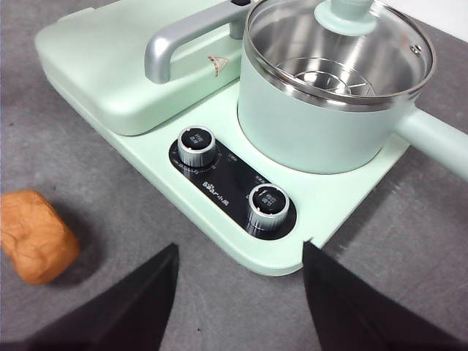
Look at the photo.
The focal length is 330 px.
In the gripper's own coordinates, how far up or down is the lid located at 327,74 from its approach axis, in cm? 4.5 centimetres up
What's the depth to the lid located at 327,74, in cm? 33.0 centimetres
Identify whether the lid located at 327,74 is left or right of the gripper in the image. right
